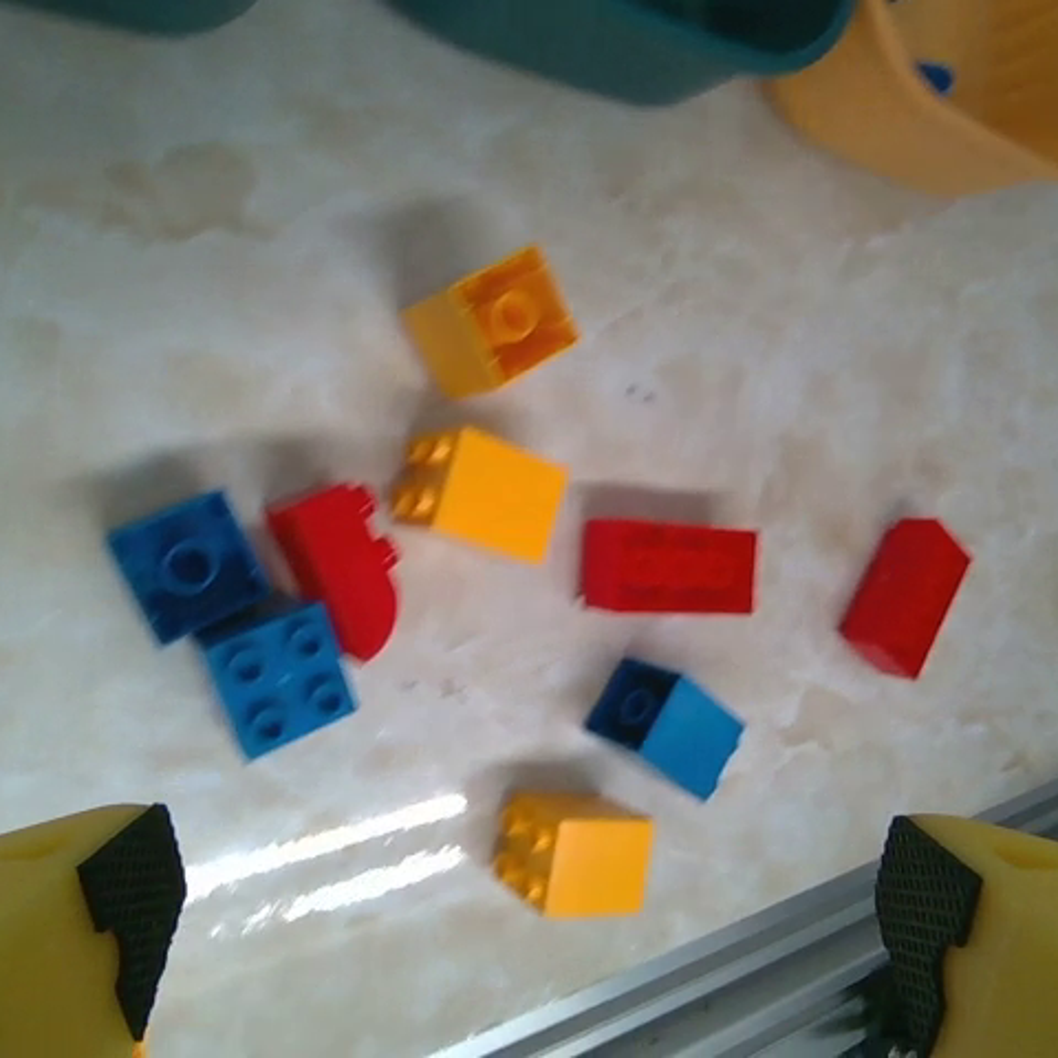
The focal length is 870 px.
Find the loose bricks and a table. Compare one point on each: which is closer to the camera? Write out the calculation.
Loose bricks: pixel (668, 565), depth ≈ 30.2 cm
Table: pixel (935, 331), depth ≈ 40.1 cm
Comparison: 30.2 < 40.1
Closer to the camera: loose bricks
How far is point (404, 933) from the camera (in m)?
0.282
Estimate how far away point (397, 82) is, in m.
0.270
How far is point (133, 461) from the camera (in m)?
0.237
